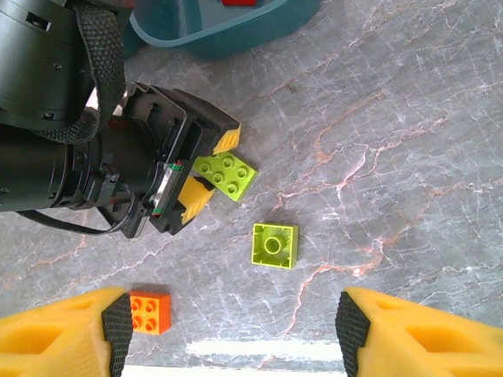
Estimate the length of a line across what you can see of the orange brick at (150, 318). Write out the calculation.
Real span ≈ 3.6 cm
Opposite edges: (150, 291), (150, 333)
Apparent span = 333 - 291 = 42 px
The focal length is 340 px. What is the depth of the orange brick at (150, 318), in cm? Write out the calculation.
Distance from the camera = focal length · real span / apparent span = 340 · 3.6 / 42 = 29.1 cm
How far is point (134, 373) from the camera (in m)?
0.335
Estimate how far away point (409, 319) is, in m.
0.071
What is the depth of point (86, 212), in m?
0.374
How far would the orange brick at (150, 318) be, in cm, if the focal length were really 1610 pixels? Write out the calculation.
Distance from the camera = focal length · real span / apparent span = 1610 · 3.6 / 42 = 138.0 cm
